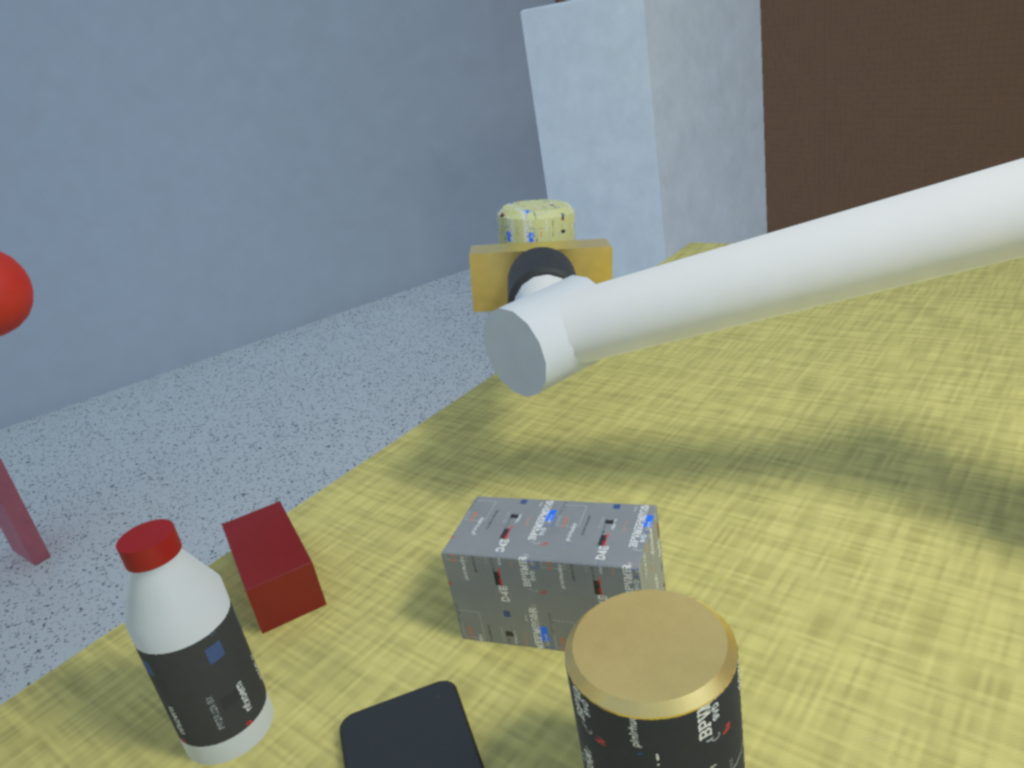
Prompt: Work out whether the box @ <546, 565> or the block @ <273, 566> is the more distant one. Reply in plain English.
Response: The block is deeper.

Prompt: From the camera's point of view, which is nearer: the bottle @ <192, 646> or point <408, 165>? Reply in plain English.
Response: The bottle @ <192, 646> is in front.

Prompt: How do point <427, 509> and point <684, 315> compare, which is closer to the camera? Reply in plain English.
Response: Point <684, 315> is nearer the lens.

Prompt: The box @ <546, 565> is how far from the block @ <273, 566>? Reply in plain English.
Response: The distance is about 214 mm.

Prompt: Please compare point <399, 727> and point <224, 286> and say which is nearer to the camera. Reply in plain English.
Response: The nearer one is point <399, 727>.

